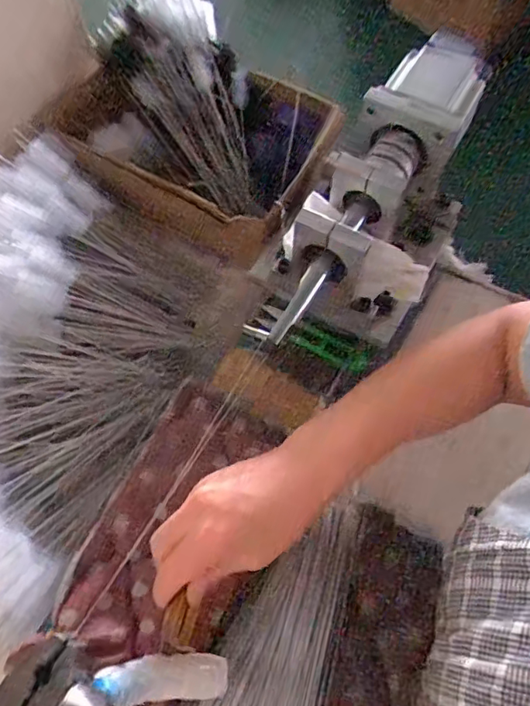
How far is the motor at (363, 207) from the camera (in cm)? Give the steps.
Endpoints: (466, 40), (274, 343)
Physical size: about 32.4 cm
Size in the image = sqrt((466 - 274)^2 + (343 - 40)^2) = 359 px
Focal length: about 550 px
Depth = focal length * physical size / size in the image = 550 * 32.4 / 359 = 49.6 cm
